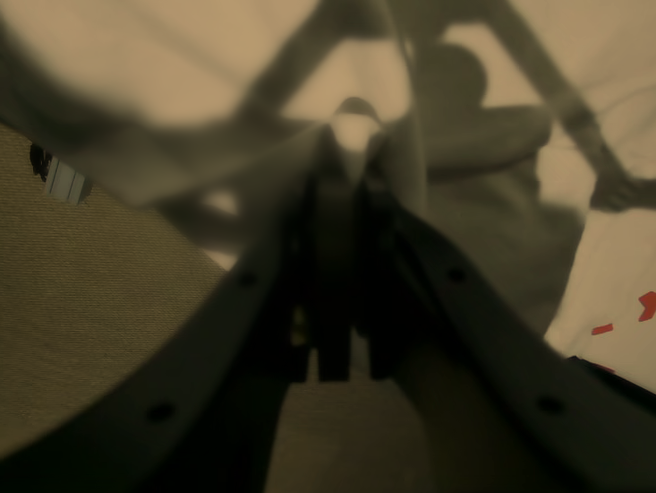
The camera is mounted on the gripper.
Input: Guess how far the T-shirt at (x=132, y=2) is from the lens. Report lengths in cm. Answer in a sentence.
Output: In this image, the depth of the T-shirt at (x=132, y=2) is roughly 10.4 centimetres.
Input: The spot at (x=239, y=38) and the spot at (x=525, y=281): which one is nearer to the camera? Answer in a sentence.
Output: Out of the spot at (x=239, y=38) and the spot at (x=525, y=281), closest to the camera is the spot at (x=239, y=38).
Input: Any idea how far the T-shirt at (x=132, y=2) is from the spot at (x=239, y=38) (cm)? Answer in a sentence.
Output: The 3D distance between the T-shirt at (x=132, y=2) and the spot at (x=239, y=38) comes to 2.3 centimetres.
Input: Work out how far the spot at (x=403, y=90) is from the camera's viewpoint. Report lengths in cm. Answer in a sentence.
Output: In this image, the depth of the spot at (x=403, y=90) is roughly 11.6 centimetres.
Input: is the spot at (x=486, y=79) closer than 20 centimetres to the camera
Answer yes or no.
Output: yes
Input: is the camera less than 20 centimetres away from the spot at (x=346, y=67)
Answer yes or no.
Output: yes
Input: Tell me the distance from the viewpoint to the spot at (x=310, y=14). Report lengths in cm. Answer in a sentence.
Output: The z-distance from the camera to the spot at (x=310, y=14) is 10.7 centimetres.
